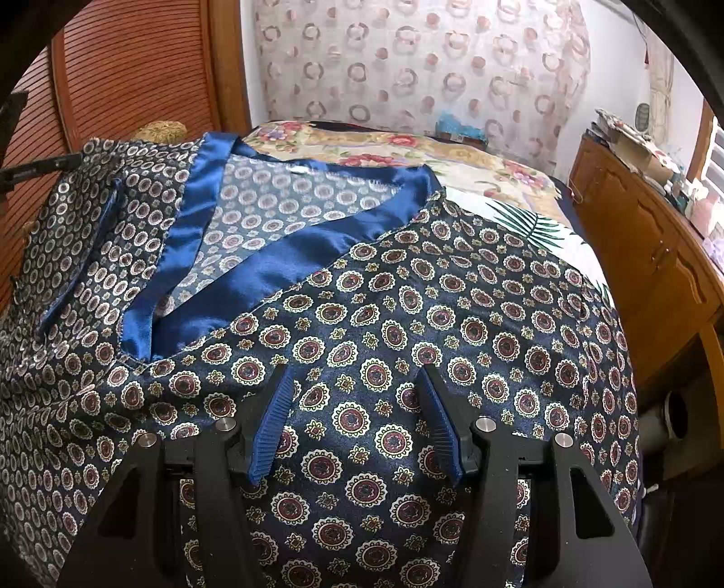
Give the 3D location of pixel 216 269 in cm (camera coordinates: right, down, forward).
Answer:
(-9.0, -2.0, 16.6)

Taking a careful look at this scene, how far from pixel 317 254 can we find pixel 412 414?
0.110 m

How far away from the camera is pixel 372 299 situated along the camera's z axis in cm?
14.6

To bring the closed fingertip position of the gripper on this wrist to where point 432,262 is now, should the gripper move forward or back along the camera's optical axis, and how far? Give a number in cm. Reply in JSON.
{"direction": "forward", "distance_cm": 3.4}

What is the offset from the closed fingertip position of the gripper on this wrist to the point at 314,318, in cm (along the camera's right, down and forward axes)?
(-2.2, -2.7, 1.1)

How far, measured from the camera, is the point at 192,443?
65 millimetres

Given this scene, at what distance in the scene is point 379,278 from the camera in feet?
0.511

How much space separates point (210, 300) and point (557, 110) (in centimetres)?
207.4

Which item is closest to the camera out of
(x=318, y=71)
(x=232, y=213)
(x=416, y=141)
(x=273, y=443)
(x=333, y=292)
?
(x=273, y=443)

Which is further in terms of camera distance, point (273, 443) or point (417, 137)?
point (417, 137)

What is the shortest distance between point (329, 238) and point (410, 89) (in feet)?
6.043

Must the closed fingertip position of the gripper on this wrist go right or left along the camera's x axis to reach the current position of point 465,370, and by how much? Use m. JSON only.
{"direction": "right", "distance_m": 0.051}

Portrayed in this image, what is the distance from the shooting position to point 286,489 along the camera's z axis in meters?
0.087

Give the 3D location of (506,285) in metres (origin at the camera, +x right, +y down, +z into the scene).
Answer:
(0.093, -0.009, 0.154)

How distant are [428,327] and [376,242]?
69mm

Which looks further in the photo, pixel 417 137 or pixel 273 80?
pixel 273 80

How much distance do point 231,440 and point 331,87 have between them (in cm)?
209.6

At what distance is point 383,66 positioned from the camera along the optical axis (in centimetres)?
132.4

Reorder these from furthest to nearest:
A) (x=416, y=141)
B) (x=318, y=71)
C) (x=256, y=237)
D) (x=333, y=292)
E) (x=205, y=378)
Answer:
(x=318, y=71)
(x=416, y=141)
(x=256, y=237)
(x=333, y=292)
(x=205, y=378)

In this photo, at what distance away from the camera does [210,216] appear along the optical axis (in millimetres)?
210

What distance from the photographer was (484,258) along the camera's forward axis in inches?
6.68

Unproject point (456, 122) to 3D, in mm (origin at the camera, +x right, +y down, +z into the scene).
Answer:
(662, -1149, 1457)

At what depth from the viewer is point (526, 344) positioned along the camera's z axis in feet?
0.416

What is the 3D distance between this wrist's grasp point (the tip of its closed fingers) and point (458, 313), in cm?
6.2

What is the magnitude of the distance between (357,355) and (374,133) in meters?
1.274

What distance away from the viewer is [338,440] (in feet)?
0.328

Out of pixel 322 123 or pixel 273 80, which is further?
pixel 273 80
